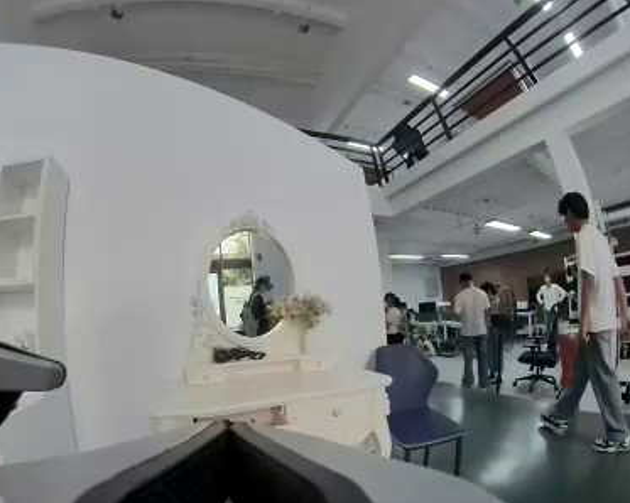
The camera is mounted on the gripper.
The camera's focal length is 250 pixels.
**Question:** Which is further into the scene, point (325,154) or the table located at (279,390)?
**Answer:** It would be point (325,154).

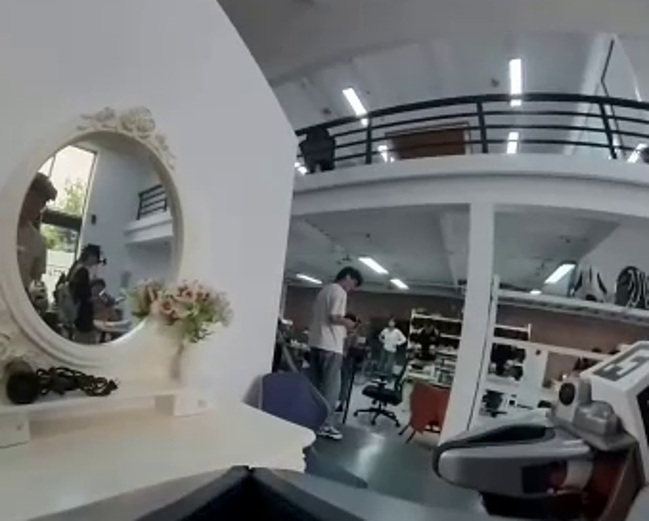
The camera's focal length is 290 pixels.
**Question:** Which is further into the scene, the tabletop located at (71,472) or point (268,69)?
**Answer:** It would be point (268,69).

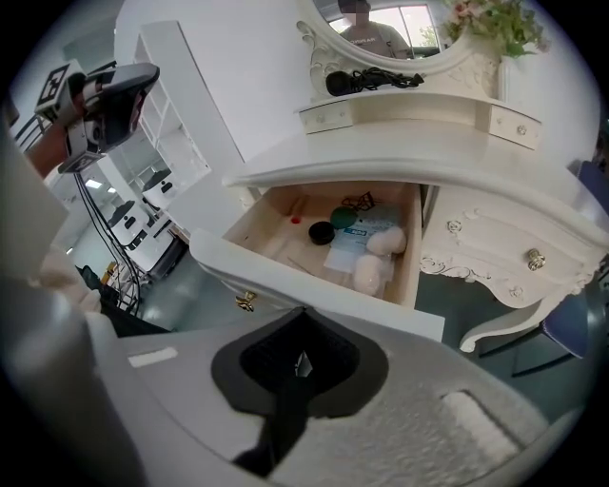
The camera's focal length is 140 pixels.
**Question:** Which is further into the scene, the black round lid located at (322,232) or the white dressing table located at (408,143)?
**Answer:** It would be the black round lid.

